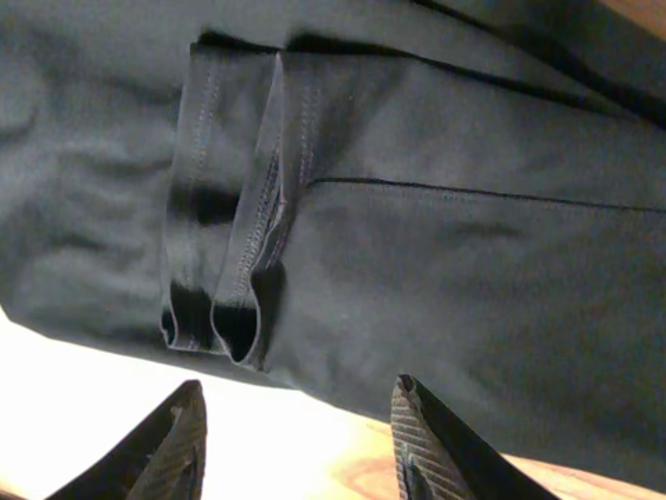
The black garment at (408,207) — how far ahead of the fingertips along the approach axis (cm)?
around 10.0cm

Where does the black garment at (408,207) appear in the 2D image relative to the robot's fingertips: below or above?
above

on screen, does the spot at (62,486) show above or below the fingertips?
below

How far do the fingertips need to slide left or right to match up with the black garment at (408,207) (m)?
right 0.045m

